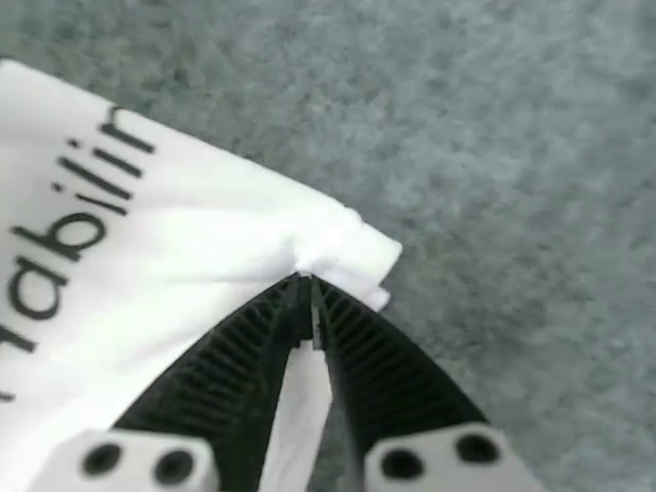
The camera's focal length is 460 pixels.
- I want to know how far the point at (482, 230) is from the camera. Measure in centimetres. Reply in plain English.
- Around 12.3 cm.
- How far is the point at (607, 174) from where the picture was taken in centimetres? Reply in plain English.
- Its depth is about 11.8 cm.
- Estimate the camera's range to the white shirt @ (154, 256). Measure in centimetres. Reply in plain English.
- That's 12.2 cm.
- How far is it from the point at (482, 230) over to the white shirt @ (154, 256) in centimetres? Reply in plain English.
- approx 8.6 cm
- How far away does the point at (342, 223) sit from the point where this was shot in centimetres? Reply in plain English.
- It's about 12.2 cm away.
